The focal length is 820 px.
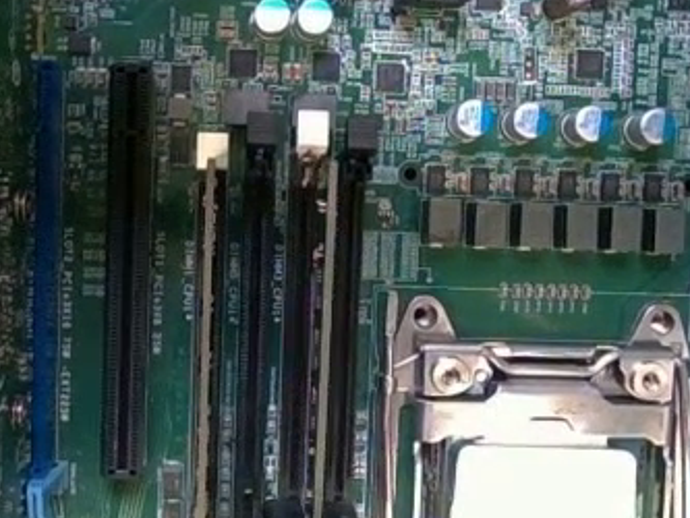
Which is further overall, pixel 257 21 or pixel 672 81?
pixel 672 81

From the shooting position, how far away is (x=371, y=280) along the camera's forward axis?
0.189 m

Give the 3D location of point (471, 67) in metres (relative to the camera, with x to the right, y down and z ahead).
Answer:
(0.028, -0.043, 0.191)

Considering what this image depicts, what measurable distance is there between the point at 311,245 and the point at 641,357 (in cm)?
8.0

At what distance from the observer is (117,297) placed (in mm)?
178

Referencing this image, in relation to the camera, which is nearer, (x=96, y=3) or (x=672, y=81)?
(x=96, y=3)

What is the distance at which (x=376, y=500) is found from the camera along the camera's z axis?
0.189 meters

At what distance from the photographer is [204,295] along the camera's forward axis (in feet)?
0.519

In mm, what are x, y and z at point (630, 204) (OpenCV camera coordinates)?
(65, -13, 198)

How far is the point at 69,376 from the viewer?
0.179 m

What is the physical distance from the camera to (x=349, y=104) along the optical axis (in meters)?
0.187

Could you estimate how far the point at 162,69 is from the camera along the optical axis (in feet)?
0.591

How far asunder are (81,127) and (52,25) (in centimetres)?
2.4

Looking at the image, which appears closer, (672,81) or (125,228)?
(125,228)

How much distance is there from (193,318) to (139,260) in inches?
0.71

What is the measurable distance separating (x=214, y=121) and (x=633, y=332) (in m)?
0.109

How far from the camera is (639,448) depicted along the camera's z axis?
0.641 ft
